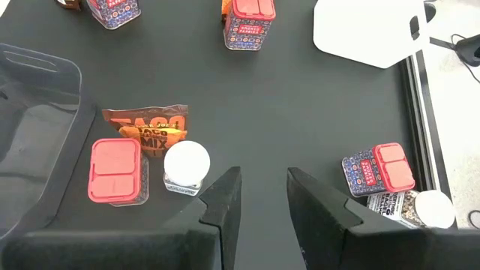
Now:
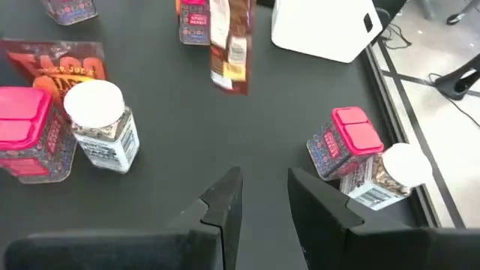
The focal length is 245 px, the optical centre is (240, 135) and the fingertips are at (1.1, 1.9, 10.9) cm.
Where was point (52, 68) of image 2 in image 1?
[143, 125]
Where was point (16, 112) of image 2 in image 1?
[120, 167]
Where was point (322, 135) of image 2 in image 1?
[359, 160]
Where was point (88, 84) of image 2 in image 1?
[180, 145]
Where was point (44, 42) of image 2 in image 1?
[140, 109]
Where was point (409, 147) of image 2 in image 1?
[438, 194]
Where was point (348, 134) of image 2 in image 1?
[387, 173]
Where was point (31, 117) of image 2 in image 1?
[131, 171]
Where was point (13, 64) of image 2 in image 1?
[111, 124]
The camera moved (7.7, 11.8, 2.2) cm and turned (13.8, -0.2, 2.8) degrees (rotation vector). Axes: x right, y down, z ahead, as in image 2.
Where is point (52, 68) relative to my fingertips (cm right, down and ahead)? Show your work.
Same point in image 1: (143, 125)
Lens distortion: small
With the camera's turn undone = (143, 125) rotated by (-13.8, 0.2, -2.8) degrees = (143, 190)
Shift in y = 190 - 68 = 122 px
Pixels from centre = 190 - 135 = 55 px
Depth = (focal length × move down - pixels from centre × move ahead) / shift = (245 × 11.8 - 55 × 2.2) / 122 = (2891 - 121) / 122 = 2770 / 122 = 22.7 cm
Right of the camera ≈ -17.7 cm
Down from the camera ≈ -6.3 cm
From the fingertips = (right, down, depth) - fingertips = (-17.7, -6.3, 22.7) - (1.1, 1.9, 10.9) = (-18.8, -8.2, 11.8) cm
Between the fingers? no
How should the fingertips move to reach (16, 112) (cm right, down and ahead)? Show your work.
Same point in image 1: (120, 167)
Lens distortion: small
With the camera's turn undone = (120, 167) rotated by (-13.8, 0.2, -2.8) degrees = (116, 237)
Shift in y = 237 - 112 = 125 px
Pixels from centre = 237 - 135 = 102 px
Depth = (focal length × move down - pixels from centre × move ahead) / shift = (245 × 11.8 - 102 × 2.2) / 125 = (2891 - 224.4) / 125 = 2666.6 / 125 = 21.3 cm
Right of the camera ≈ -19.7 cm
Down from the camera ≈ -2.1 cm
From the fingertips = (right, down, depth) - fingertips = (-19.7, -2.1, 21.3) - (1.1, 1.9, 10.9) = (-20.8, -4.0, 10.4) cm
Between the fingers? no
